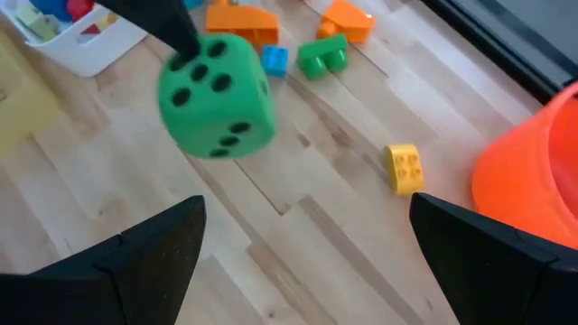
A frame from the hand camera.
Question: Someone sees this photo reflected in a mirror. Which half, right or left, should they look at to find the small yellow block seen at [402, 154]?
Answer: left

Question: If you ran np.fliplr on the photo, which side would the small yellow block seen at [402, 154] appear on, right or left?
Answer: left

